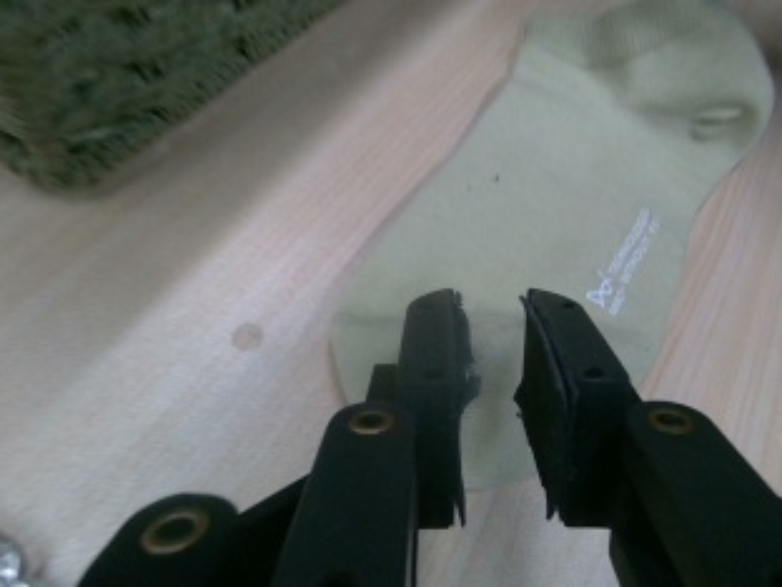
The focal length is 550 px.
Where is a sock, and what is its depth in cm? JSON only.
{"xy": [620, 121], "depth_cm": 19.3}
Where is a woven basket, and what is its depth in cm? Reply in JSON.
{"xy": [61, 79], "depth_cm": 9.6}
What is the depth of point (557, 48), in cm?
19.9
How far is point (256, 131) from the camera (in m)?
0.142
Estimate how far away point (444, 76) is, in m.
0.174
